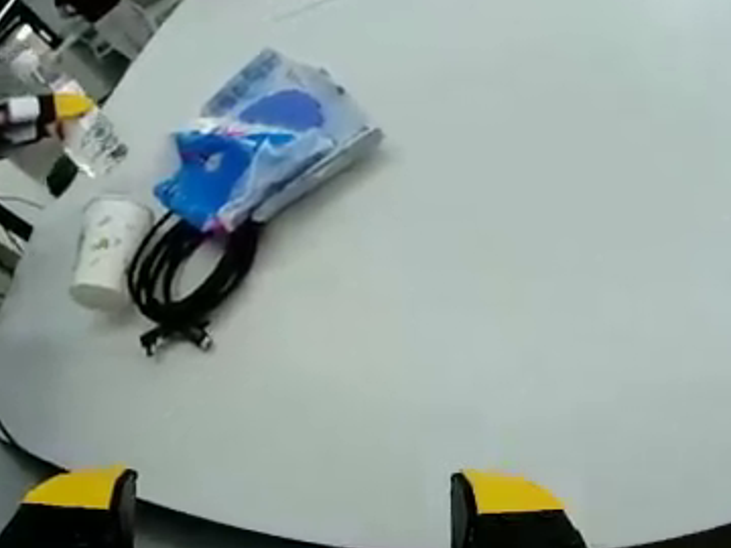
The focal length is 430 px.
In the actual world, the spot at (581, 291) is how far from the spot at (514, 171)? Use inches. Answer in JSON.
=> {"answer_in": 3.3}
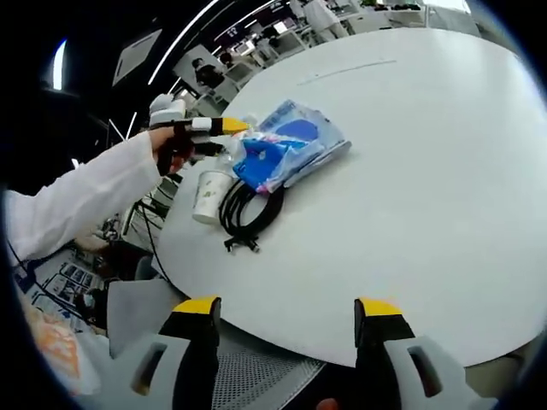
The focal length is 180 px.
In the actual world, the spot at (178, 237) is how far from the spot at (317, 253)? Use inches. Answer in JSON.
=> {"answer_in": 14.6}
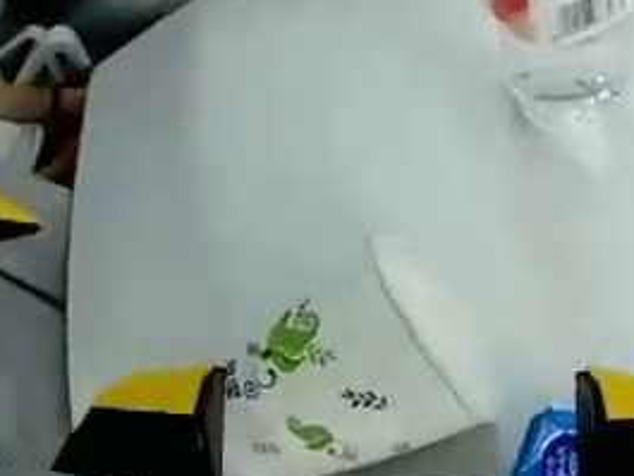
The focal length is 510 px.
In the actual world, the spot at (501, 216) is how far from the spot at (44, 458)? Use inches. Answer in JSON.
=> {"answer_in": 11.4}
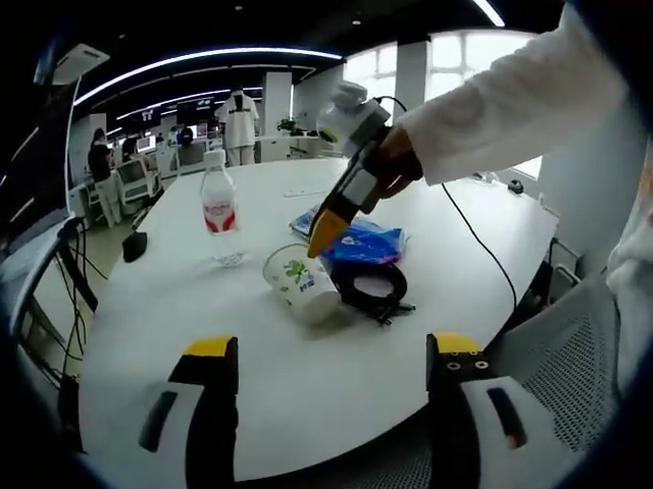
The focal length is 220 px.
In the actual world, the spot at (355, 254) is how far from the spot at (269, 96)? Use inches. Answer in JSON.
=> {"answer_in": 244.0}
